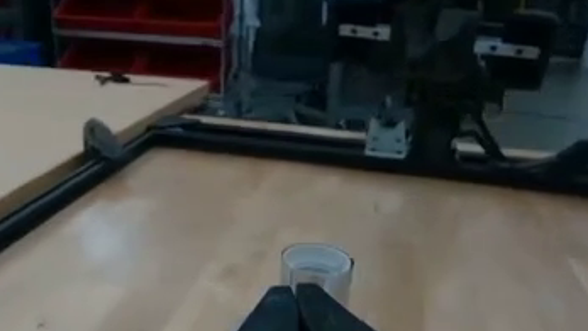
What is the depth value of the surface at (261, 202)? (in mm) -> Around 578 mm
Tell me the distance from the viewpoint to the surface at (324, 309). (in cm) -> Around 9.2 cm
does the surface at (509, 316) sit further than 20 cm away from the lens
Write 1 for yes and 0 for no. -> 1
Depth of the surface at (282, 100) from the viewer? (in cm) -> Around 385.2 cm
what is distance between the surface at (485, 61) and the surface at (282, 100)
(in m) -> Around 3.367 m
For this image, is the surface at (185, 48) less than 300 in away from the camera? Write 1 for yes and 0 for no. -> 1
